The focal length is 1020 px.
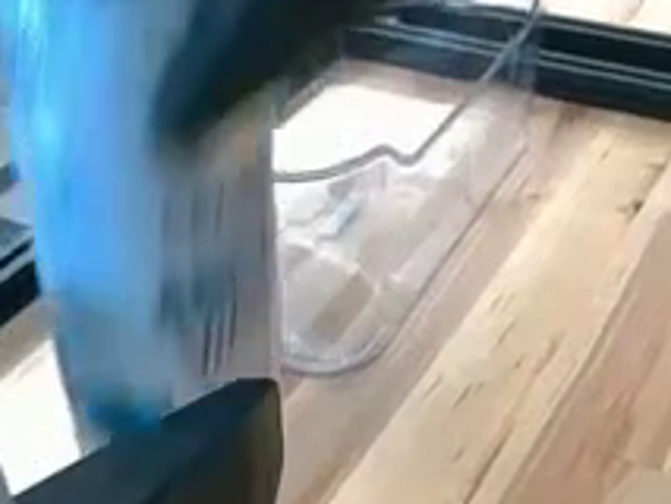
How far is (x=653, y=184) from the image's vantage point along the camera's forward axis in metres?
0.525

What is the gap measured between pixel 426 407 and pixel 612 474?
80mm

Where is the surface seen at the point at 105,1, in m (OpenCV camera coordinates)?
(-0.025, -0.028, 0.118)

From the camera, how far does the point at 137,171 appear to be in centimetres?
12.4

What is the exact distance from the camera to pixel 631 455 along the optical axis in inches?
14.88

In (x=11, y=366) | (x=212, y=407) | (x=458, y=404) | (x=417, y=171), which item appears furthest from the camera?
(x=417, y=171)

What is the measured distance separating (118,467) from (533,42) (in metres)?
0.586

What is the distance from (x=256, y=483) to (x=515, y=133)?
0.498 m

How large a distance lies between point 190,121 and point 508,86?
510 millimetres

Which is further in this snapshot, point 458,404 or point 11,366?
point 11,366

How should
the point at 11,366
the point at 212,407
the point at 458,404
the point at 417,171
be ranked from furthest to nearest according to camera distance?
the point at 417,171, the point at 11,366, the point at 458,404, the point at 212,407

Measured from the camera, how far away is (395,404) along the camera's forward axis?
416mm

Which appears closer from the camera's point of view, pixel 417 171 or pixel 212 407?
pixel 212 407

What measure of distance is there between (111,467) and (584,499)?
12.17 inches

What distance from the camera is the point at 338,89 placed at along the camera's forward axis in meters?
0.640

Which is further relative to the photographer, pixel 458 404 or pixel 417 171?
pixel 417 171

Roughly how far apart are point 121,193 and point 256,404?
37mm

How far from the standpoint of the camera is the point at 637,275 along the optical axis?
465 millimetres

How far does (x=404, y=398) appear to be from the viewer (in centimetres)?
41.8

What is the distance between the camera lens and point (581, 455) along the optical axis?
1.251ft

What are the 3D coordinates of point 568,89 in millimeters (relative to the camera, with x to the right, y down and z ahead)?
(141, -98, 602)

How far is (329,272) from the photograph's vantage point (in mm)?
476

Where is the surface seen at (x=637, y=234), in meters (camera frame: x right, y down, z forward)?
(0.150, -0.009, 0.490)
